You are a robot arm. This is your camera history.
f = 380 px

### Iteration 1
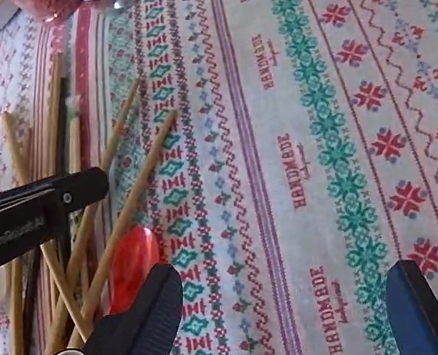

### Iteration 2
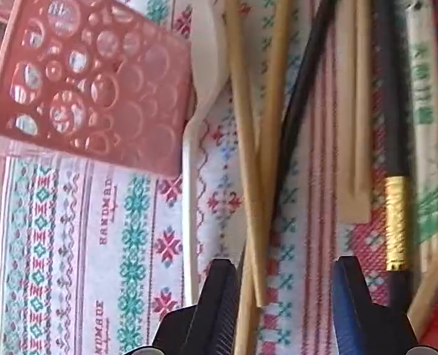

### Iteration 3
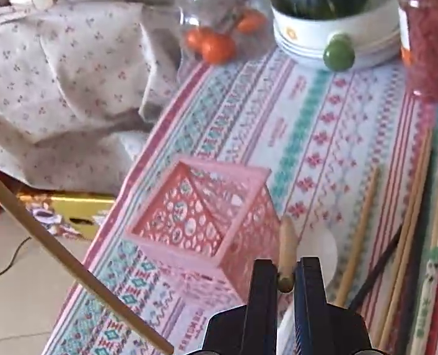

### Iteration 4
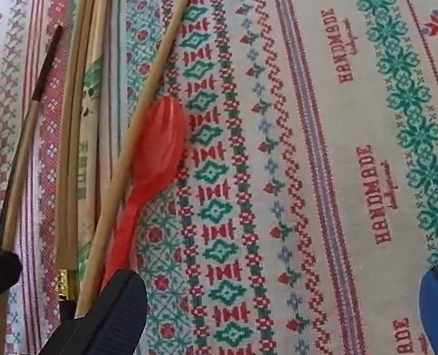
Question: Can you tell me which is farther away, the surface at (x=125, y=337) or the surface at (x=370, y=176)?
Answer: surface at (x=370, y=176)

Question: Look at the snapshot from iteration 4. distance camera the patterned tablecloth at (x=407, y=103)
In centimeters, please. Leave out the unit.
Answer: 17.9

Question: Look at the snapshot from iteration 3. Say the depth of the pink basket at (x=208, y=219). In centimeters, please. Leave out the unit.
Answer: 36.2

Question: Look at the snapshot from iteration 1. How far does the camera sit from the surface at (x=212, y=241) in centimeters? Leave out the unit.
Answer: 23.7

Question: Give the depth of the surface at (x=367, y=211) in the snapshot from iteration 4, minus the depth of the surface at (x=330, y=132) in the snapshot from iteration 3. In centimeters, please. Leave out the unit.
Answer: -26.6

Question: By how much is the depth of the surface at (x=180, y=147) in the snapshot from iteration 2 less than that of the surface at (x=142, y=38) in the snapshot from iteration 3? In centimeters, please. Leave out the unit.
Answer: 44.9

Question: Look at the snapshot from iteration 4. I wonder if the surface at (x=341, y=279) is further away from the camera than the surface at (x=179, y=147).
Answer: No

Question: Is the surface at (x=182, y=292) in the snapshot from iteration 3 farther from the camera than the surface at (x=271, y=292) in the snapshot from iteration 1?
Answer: Yes

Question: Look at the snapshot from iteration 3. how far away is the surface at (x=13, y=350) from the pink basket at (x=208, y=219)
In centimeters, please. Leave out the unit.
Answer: 66.5

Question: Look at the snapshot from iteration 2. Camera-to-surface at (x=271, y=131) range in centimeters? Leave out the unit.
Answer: 18.2

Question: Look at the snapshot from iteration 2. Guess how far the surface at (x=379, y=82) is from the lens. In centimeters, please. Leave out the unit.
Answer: 16.2

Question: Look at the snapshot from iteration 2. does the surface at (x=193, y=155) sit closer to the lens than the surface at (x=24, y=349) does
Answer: Yes

